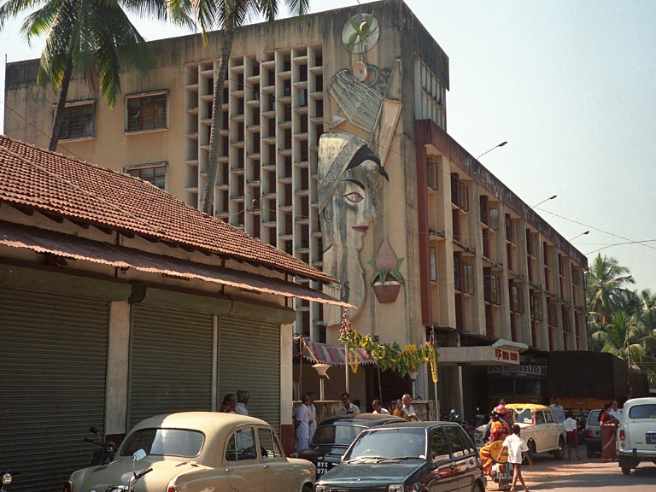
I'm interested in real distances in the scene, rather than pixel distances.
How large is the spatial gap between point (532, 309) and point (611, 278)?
30.9 metres

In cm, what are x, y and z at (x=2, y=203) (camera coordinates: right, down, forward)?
(-463, -60, 1183)

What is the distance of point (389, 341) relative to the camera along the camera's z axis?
1374 inches

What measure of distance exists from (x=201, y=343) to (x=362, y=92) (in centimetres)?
2287

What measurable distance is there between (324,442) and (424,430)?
3651 mm

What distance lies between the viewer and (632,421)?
19900 millimetres

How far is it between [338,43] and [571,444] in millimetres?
20323

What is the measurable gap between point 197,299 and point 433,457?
5.48 metres

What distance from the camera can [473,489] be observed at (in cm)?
1323

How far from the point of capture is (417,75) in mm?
38199

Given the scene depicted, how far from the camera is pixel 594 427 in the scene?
26923mm

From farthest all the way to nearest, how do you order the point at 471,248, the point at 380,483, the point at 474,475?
the point at 471,248 > the point at 474,475 > the point at 380,483

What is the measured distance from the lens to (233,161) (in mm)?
39519

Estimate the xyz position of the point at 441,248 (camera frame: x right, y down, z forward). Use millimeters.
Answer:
(5193, 137, 37777)

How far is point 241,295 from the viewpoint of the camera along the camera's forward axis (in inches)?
664

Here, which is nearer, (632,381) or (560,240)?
(632,381)

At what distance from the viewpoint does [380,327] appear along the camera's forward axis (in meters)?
35.1

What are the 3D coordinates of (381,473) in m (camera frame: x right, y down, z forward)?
(0.76, 3.23, 11.68)

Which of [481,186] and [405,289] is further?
[481,186]

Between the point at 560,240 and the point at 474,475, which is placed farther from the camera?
the point at 560,240

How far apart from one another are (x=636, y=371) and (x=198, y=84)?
96.4 ft

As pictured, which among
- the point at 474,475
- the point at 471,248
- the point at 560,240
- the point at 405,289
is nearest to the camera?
the point at 474,475

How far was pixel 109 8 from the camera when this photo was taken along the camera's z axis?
30.9 metres
